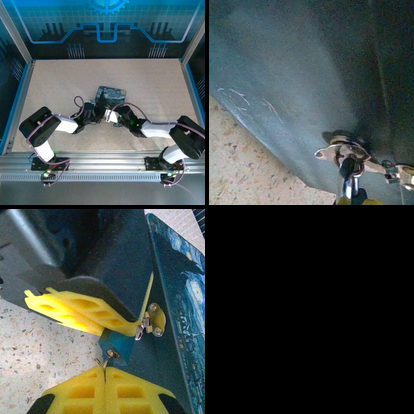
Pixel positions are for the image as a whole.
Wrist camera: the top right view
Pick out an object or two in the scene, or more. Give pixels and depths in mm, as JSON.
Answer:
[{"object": "hasp", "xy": [377, 167], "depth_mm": 96}, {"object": "padlock", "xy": [350, 177], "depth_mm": 89}]

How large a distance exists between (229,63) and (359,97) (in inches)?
1.34

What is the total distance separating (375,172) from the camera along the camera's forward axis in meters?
0.103

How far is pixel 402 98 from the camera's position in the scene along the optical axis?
6.0cm

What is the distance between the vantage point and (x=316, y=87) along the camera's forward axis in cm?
7.0

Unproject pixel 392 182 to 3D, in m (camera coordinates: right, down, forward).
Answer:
(0.029, 0.028, 0.103)

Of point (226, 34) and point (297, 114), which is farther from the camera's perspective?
point (297, 114)

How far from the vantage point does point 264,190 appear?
0.161 metres

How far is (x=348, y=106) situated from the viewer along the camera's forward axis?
0.072 m

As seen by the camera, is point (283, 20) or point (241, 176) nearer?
point (283, 20)

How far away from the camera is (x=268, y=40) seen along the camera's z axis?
6.2 cm

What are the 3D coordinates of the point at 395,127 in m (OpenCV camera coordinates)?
(0.020, 0.006, 0.071)

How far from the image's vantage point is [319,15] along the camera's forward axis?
0.050 metres

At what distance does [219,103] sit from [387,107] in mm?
66

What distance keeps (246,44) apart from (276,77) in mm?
11

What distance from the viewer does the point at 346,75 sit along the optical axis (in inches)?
2.41

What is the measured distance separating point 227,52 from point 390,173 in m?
0.063

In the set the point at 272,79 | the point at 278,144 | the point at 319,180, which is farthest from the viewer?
the point at 319,180
